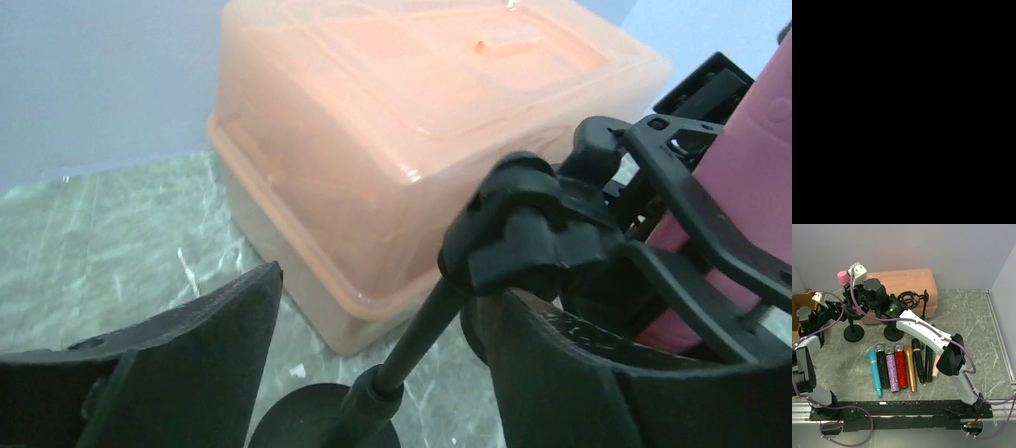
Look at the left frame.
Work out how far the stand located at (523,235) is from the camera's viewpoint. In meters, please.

0.109 m

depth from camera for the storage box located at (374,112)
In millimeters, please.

211 mm

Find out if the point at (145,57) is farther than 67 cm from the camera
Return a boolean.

false

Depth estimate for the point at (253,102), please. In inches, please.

10.2 in

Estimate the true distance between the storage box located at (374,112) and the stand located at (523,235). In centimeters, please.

12.7 cm

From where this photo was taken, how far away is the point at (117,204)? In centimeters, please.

37.5 cm

